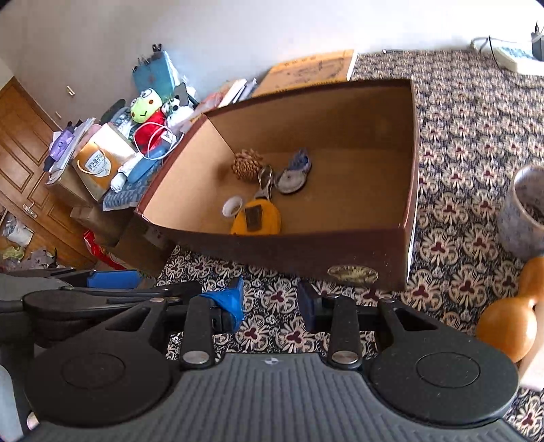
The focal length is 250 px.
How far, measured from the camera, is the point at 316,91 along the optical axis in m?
0.287

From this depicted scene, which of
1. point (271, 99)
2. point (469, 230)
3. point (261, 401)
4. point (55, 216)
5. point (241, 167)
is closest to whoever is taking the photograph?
point (261, 401)

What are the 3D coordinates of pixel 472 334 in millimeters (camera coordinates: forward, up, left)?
(157, -101, -179)

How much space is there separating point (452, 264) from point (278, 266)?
17.9 cm

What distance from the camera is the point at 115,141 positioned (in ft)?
2.424

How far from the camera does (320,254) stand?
0.181 metres

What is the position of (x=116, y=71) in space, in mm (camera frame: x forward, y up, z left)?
(864, 705, 733)

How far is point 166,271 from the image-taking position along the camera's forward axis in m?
0.374

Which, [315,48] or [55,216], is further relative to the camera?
[55,216]

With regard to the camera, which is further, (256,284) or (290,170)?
(290,170)

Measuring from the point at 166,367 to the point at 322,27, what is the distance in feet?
2.387

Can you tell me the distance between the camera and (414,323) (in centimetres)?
6.9

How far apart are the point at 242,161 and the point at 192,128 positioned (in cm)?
10.1

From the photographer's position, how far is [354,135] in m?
0.322

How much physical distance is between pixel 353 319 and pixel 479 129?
37.4 cm

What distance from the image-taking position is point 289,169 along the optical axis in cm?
35.9

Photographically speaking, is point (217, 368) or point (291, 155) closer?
point (217, 368)

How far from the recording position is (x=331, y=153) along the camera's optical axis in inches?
14.09

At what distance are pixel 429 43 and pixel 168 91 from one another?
33.05 inches

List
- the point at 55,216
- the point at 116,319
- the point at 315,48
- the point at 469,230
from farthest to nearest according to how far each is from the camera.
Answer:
1. the point at 55,216
2. the point at 315,48
3. the point at 469,230
4. the point at 116,319

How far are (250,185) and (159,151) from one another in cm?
45.1

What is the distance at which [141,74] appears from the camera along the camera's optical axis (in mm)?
795

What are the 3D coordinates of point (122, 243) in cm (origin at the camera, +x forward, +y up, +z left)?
(114.7, -11.6, 78.1)
